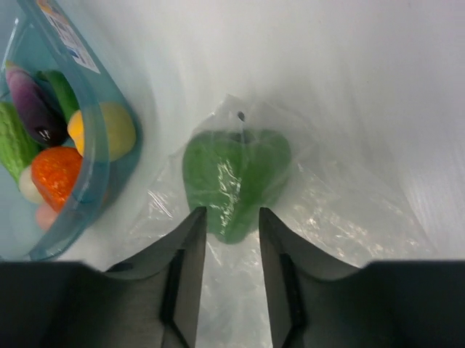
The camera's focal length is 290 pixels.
Going sideways from the right border of the picture to the yellow lemon, would the path cross the purple eggplant's horizontal position?
Answer:
no
If a conveyor moved the yellow lemon sideways until it reached the gripper, would it carry the yellow lemon right or left in the camera image?
Answer:
right
From the viewpoint of someone looking back toward the camera, is the purple eggplant on their left or right?
Answer:
right
